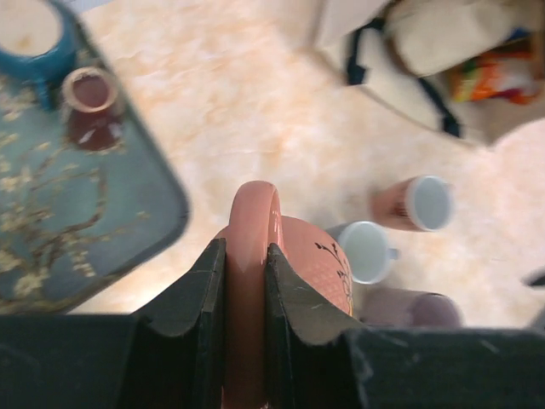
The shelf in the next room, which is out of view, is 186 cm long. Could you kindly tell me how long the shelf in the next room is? 186 cm
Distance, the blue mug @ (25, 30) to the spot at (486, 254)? about 67.4 cm
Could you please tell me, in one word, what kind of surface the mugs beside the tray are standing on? Countertop
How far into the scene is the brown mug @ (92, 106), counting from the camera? about 31.2 cm
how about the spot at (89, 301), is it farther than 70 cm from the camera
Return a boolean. false
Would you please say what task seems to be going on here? Moving mugs with a gripper
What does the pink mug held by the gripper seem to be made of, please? It seems to be made of glazed ceramic.
